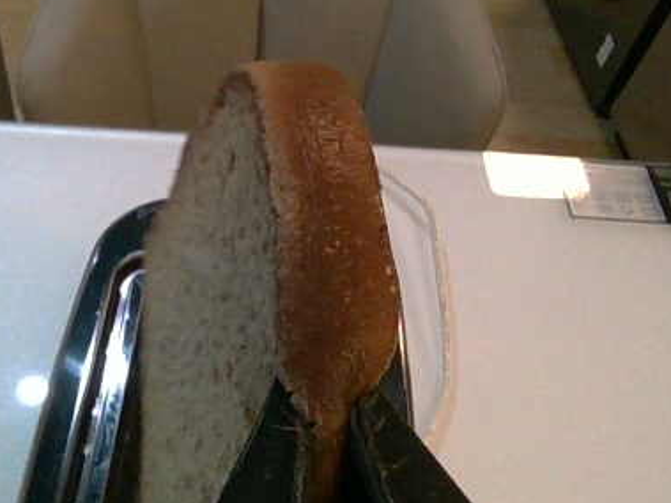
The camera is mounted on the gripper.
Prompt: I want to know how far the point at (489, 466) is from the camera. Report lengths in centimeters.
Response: 50.3 centimeters, roughly.

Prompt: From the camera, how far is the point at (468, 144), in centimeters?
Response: 75.2 centimeters from the camera.

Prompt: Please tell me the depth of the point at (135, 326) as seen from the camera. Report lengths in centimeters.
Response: 31.1 centimeters from the camera.

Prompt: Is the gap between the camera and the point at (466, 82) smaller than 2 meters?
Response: Yes

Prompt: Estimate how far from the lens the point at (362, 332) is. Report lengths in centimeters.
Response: Its depth is about 9.2 centimeters.

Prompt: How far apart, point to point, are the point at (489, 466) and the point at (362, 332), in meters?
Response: It's about 0.445 meters.

